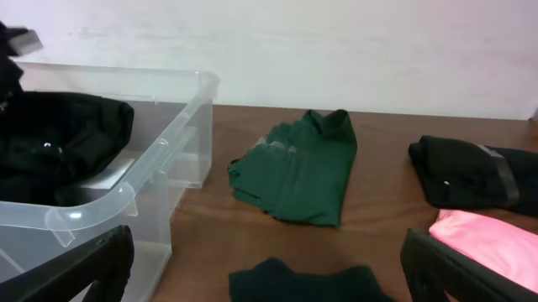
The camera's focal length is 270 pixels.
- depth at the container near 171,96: 0.386 m
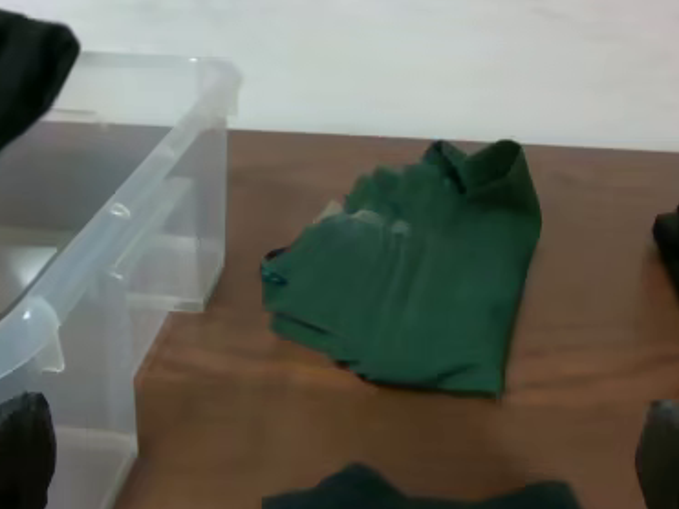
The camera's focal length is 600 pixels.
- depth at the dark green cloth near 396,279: 0.327 m
